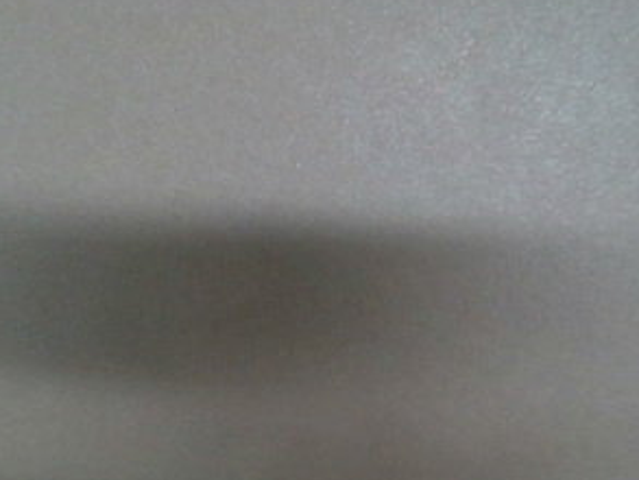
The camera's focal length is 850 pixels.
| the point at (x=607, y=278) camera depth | 17 centimeters |
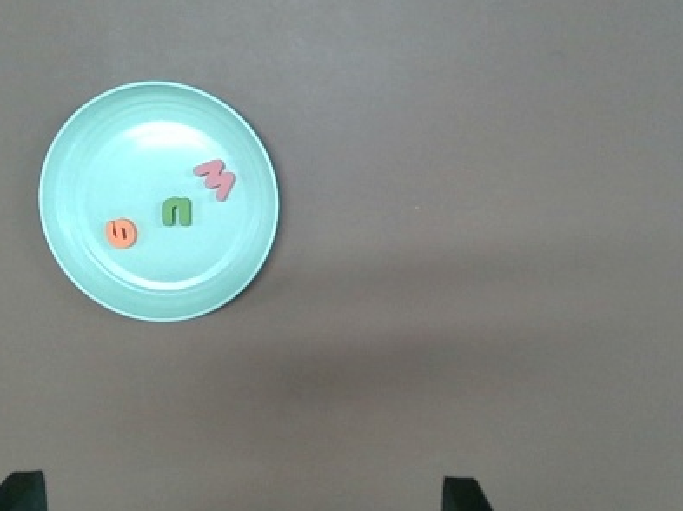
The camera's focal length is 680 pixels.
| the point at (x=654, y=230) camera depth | 58 centimeters |
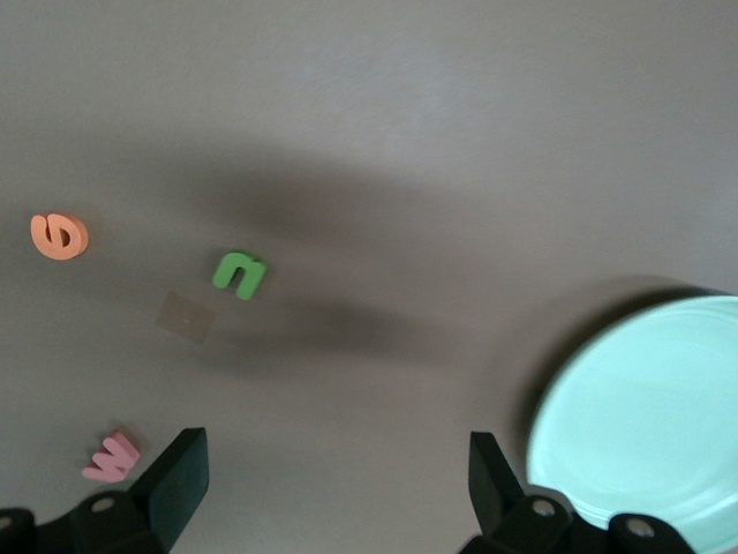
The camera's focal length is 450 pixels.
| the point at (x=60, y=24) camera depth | 22 centimeters |
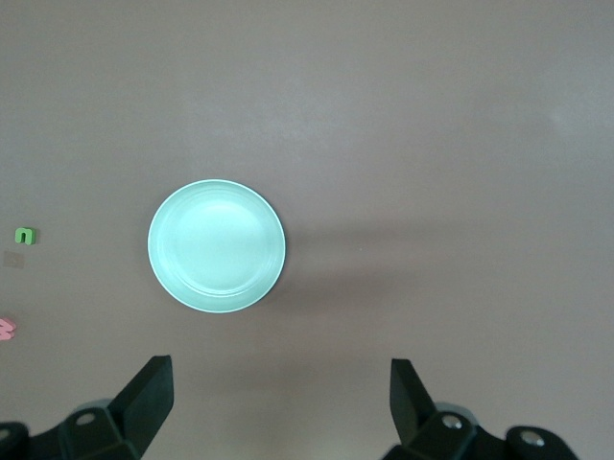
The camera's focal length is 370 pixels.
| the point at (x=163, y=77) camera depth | 53 centimeters |
